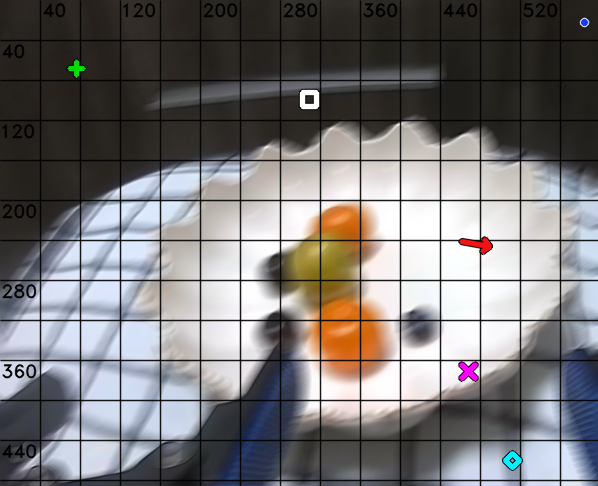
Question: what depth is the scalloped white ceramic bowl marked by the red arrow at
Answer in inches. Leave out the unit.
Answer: 13.5

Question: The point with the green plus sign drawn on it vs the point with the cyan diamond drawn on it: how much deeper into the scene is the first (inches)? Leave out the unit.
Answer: 29.1

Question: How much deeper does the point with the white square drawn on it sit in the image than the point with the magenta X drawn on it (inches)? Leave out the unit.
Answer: 25.4

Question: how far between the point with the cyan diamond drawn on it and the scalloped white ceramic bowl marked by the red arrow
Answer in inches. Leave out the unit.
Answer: 6.4

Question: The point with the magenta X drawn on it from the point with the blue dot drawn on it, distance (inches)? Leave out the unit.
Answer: 28.9

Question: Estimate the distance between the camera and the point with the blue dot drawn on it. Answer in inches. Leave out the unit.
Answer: 27.2

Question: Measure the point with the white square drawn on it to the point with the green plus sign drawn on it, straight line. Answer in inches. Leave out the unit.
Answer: 21.2

